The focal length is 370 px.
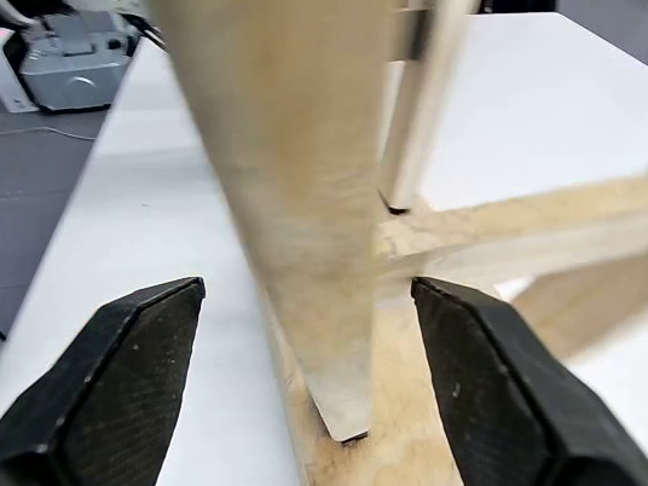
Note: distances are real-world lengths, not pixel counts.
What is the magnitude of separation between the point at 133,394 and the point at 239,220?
37 mm

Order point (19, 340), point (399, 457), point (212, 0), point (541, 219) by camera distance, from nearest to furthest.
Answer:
point (212, 0) → point (541, 219) → point (399, 457) → point (19, 340)

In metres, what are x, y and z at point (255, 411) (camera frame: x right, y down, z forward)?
(-0.037, 0.092, 0.193)

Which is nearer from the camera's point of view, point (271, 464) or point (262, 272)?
point (262, 272)

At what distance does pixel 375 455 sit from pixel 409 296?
0.111 m

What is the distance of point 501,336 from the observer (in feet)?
0.212

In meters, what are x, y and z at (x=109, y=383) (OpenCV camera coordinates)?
(-0.035, 0.023, 0.058)

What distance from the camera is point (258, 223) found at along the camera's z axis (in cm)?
6.2

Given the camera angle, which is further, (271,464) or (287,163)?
(271,464)

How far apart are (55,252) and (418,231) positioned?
302mm

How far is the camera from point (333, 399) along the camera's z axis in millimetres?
117

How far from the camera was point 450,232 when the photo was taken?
0.097m

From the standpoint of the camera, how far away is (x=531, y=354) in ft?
0.201

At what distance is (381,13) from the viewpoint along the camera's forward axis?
0.151 feet

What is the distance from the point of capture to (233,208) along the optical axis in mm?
61

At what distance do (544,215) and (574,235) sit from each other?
0.013 meters

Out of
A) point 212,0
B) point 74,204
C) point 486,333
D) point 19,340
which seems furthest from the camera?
point 74,204

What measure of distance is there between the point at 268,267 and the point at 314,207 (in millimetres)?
16

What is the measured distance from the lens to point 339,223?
6.6cm

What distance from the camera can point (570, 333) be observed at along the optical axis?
0.536 feet

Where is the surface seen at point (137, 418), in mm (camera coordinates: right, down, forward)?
(-34, 32, 64)

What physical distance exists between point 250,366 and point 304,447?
5.7 cm

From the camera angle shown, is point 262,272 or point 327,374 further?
point 327,374
